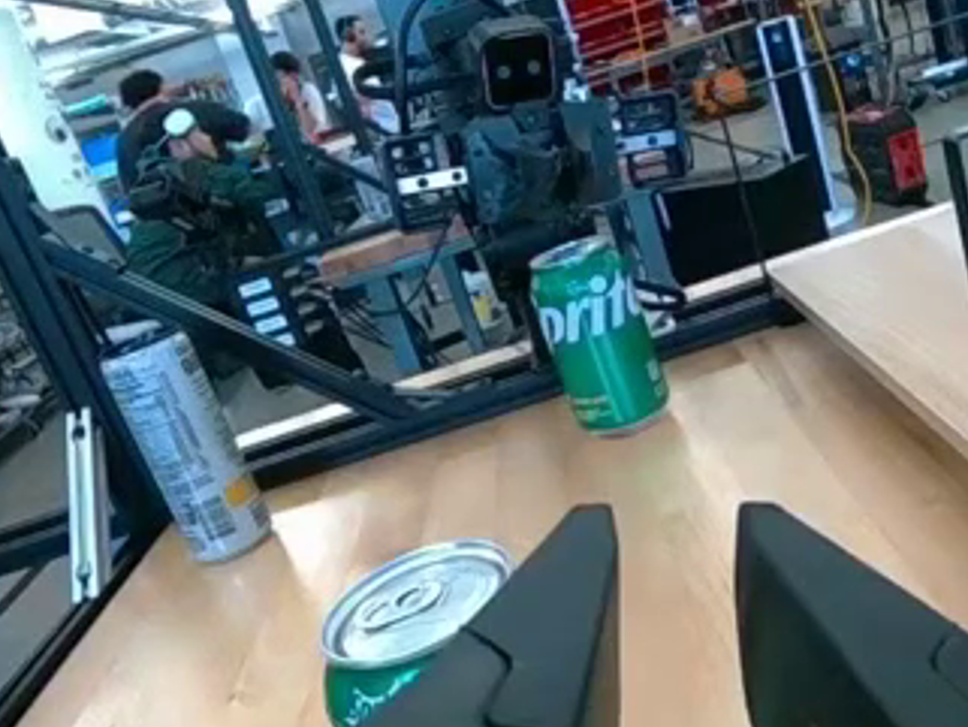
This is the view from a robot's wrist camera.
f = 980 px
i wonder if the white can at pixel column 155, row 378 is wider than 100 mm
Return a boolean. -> false
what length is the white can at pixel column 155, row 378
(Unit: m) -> approximately 0.156 m
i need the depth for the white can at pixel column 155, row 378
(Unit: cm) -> approximately 62.1 cm
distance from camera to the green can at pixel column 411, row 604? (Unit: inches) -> approximately 9.9 in
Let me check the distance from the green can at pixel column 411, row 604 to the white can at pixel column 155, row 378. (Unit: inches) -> approximately 17.3 in
